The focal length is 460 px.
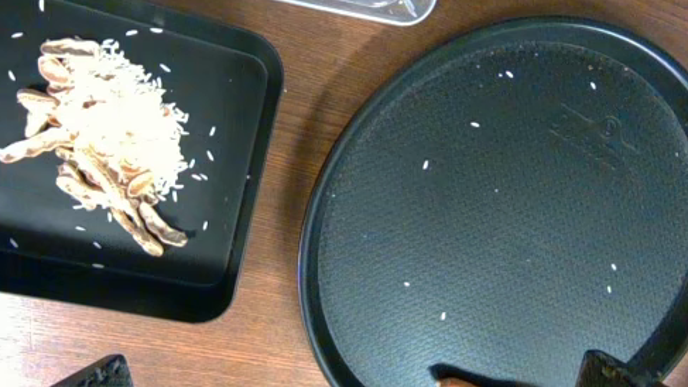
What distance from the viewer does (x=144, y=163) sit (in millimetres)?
310

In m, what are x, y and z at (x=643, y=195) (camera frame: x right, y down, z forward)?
(0.251, 0.002, 0.373)

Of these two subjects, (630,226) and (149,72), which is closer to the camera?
(149,72)

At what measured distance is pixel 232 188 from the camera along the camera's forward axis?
325 mm

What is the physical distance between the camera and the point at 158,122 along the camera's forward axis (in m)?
0.31

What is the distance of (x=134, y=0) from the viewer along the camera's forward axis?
11.12 inches

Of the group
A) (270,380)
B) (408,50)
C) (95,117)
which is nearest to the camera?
(95,117)

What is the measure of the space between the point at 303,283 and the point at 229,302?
0.175ft

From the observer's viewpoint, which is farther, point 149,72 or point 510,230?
point 510,230

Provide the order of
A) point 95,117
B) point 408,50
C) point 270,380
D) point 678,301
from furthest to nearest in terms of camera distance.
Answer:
point 678,301
point 270,380
point 408,50
point 95,117

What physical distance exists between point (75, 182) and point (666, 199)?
45.4 cm

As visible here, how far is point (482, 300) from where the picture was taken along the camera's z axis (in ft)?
1.22

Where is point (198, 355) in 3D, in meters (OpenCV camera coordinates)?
(-0.110, 0.123, 0.344)

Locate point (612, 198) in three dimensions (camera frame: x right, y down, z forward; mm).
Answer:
(222, 4, 370)

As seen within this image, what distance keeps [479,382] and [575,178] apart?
0.19 meters

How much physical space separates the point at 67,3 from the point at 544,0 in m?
0.32

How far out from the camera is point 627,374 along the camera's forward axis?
0.252 feet

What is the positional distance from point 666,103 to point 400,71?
22.6 centimetres

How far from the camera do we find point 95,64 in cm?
29.3

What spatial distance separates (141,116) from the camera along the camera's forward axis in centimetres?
30.4

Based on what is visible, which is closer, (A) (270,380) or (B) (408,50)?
(B) (408,50)

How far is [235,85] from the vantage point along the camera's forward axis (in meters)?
0.31

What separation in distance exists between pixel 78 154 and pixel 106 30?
0.08 meters
